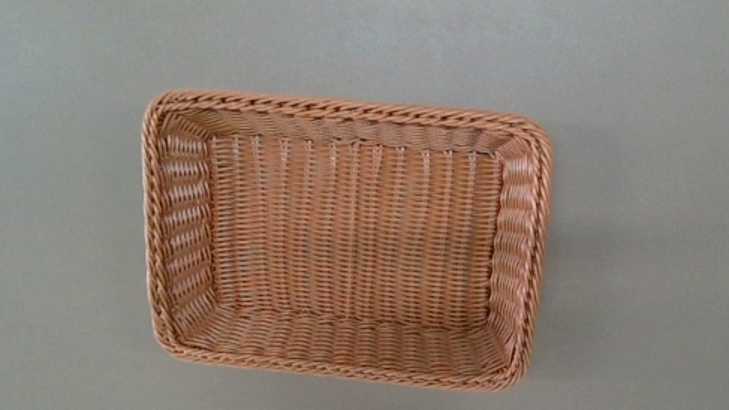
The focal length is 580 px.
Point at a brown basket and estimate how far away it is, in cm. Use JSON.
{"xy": [334, 237], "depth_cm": 55.5}
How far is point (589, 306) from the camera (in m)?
0.559
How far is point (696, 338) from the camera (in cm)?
56.1
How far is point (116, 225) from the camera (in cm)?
56.6
